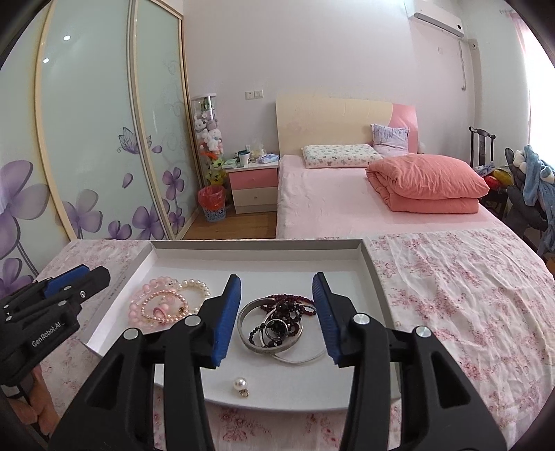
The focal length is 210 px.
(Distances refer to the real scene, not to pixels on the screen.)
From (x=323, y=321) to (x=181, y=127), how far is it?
212.2cm

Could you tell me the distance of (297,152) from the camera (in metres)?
1.972

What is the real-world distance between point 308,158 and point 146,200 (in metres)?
1.270

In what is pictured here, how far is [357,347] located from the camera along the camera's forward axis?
0.208ft

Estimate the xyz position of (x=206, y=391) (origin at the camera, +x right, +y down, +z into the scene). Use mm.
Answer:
(-63, 149, 142)

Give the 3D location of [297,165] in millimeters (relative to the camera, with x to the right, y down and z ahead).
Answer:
(166, -491, 1715)

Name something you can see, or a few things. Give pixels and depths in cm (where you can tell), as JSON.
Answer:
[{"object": "loose pearl pendant", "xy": [240, 384], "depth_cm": 14.6}, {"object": "folded pink quilt", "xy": [427, 187], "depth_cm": 85.4}, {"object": "pink floral cloth", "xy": [468, 295]}, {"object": "shallow white tray", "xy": [264, 257], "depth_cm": 29.2}]

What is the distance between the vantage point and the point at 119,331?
18.8 centimetres

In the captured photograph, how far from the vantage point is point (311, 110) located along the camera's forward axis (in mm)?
1781

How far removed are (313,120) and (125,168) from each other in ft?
5.323

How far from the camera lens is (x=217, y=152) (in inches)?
74.89

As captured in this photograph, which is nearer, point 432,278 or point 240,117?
point 432,278

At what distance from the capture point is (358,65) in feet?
5.103

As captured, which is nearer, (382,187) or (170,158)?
(382,187)

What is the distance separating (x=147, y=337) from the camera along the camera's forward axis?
0.066m

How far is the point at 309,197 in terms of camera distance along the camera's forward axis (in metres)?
1.198

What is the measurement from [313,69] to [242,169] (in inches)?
47.40
